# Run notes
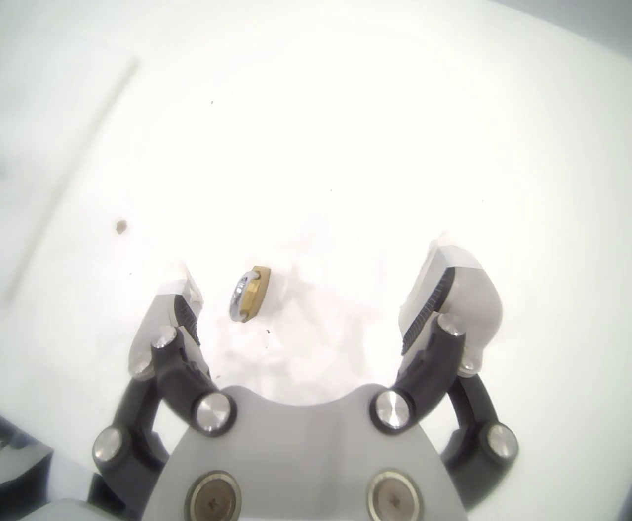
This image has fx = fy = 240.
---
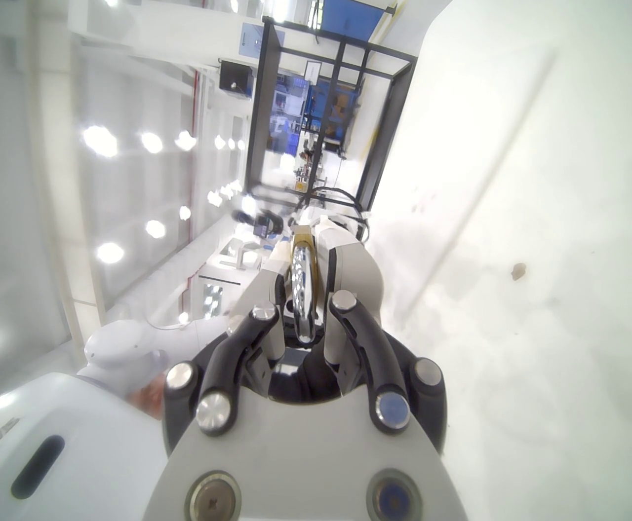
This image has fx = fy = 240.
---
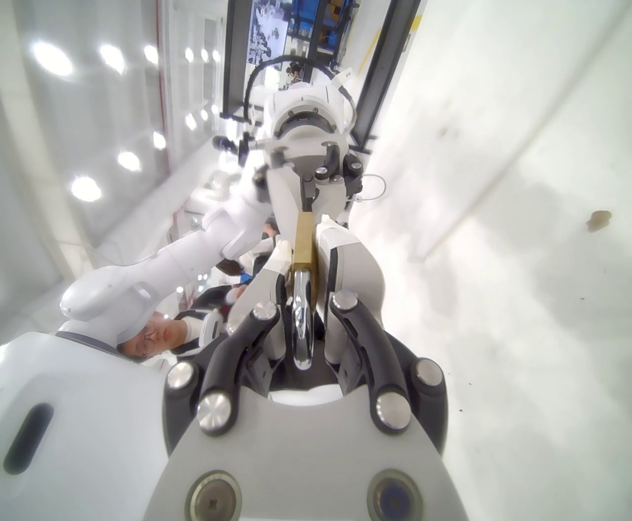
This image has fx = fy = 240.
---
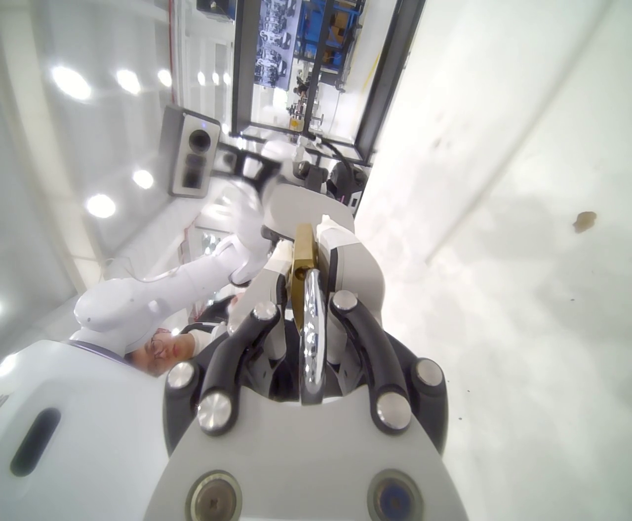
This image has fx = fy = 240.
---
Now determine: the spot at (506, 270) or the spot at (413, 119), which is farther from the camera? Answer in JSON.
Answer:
{"value": "spot at (413, 119)"}
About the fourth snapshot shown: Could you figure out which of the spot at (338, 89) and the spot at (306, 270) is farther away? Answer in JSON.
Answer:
{"value": "spot at (338, 89)"}
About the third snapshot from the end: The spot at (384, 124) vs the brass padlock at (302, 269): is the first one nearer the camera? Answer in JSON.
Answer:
{"value": false}
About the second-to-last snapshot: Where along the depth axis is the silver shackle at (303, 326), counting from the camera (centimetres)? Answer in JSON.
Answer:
{"value_cm": 9.8}
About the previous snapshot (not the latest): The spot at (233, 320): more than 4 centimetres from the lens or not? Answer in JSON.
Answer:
{"value": true}
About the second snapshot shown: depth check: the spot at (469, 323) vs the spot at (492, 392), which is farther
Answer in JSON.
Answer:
{"value": "spot at (469, 323)"}
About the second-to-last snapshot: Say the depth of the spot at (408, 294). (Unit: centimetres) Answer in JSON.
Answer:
{"value_cm": 30.8}
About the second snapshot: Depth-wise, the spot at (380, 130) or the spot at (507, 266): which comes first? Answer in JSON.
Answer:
{"value": "spot at (507, 266)"}
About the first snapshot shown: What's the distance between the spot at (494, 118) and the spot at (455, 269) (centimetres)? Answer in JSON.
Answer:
{"value_cm": 23.3}
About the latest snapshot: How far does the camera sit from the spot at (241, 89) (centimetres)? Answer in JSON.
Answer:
{"value_cm": 115.8}
